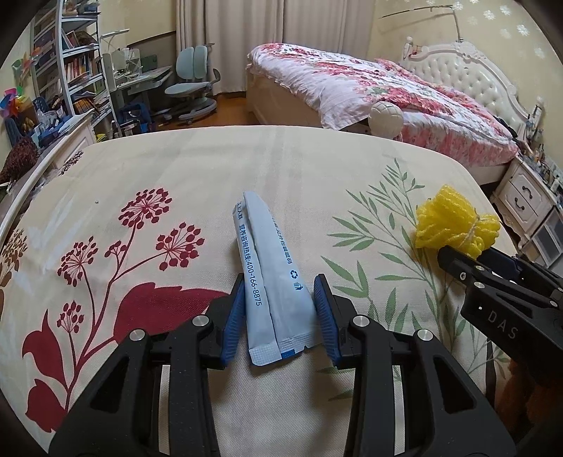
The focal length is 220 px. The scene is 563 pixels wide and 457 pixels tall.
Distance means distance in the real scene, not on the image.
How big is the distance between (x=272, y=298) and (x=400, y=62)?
3.25 meters

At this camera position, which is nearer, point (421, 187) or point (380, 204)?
point (380, 204)

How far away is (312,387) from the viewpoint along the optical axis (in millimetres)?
90

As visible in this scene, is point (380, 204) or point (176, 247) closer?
point (176, 247)

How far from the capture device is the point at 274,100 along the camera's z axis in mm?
1162

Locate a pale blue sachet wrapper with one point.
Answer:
(269, 277)

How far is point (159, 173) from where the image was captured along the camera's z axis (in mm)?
206

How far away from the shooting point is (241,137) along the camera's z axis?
0.26 meters

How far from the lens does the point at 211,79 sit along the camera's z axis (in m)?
1.87

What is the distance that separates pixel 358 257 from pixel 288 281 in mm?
64

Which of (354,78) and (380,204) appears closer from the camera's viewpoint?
(380,204)

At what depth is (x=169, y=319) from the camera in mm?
110

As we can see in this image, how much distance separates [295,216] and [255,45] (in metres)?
2.75

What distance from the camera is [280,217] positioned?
0.17 m

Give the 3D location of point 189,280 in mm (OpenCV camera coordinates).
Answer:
(-60, 34, 128)

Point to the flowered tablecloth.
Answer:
[176, 182]

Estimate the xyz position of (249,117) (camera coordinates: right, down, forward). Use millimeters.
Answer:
(-315, -1059, 1888)

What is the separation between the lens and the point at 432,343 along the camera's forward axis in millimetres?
57

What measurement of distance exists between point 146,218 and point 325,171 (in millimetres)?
176
